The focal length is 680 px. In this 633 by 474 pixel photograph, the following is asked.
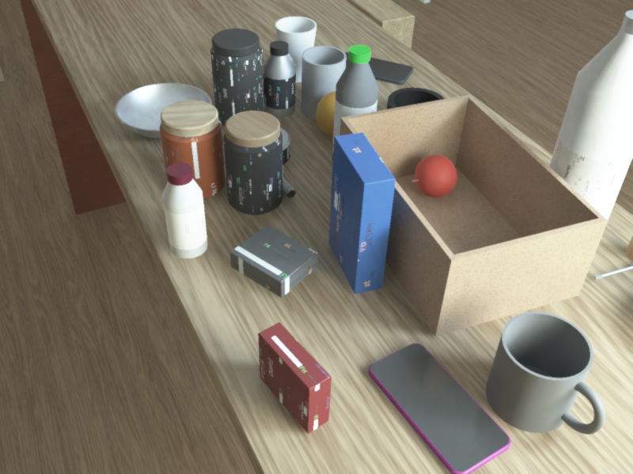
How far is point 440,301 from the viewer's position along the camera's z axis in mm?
752

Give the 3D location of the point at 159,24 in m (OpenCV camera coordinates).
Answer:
(-0.325, -0.441, 1.412)

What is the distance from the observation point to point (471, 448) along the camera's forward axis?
666 mm

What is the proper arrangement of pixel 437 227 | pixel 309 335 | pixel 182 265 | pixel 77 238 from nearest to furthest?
1. pixel 309 335
2. pixel 182 265
3. pixel 437 227
4. pixel 77 238

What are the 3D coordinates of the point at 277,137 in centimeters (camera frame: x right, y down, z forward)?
(-5.1, -13.0, 88.4)

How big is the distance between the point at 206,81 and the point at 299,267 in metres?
0.542

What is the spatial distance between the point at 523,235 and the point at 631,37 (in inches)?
11.38

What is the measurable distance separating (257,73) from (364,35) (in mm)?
415

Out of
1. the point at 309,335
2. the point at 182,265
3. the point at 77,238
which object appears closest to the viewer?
the point at 309,335

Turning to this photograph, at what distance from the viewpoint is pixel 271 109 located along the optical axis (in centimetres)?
113.8

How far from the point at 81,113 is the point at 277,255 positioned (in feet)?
4.564

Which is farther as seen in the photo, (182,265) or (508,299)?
(182,265)

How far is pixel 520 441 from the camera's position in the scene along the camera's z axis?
68.3 cm

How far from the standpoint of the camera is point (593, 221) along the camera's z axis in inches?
29.98

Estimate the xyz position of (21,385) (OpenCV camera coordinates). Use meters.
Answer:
(-0.735, 0.372, 1.701)

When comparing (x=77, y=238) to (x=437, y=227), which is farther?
(x=77, y=238)

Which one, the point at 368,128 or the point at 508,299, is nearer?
the point at 508,299

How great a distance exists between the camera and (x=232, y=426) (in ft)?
5.340

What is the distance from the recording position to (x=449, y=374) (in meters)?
0.734

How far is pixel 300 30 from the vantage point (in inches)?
48.42

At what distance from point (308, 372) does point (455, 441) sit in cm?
16.3

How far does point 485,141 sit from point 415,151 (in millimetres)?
102

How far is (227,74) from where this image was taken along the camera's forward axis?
104.3 cm
